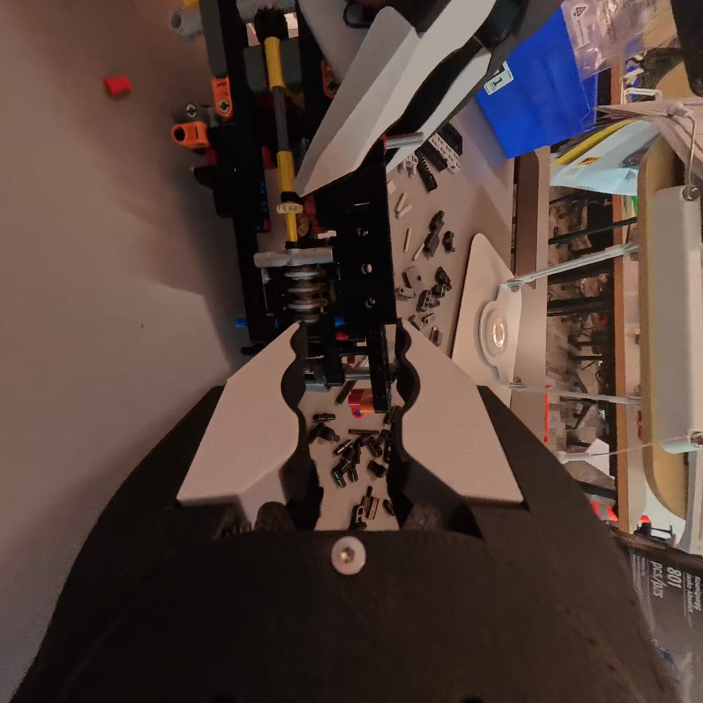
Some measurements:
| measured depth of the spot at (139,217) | 14 cm |
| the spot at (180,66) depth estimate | 16 cm |
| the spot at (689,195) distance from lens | 23 cm |
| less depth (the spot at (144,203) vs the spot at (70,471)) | the spot at (70,471) |
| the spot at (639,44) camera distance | 30 cm |
